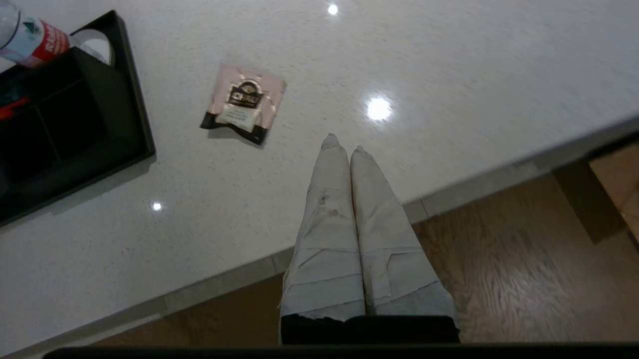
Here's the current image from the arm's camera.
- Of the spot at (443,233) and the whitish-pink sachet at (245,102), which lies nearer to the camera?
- The whitish-pink sachet at (245,102).
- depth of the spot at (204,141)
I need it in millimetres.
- 422 millimetres.
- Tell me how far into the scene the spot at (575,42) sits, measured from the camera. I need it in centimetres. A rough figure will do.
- 34 centimetres.
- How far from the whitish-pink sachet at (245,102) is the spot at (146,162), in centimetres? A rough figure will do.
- 16 centimetres.
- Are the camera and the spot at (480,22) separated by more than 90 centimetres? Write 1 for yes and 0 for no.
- 0
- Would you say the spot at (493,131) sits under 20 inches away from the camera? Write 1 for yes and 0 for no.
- 1
